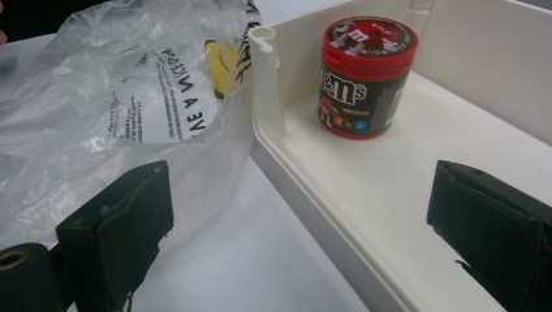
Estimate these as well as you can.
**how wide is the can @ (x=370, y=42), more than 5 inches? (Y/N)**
N.

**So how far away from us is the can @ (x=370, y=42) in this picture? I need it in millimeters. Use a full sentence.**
The distance between the lens and the can @ (x=370, y=42) is 187 millimeters.

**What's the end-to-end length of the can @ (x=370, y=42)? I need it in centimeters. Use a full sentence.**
The maximum extent of the can @ (x=370, y=42) is roughly 9.0 centimeters.

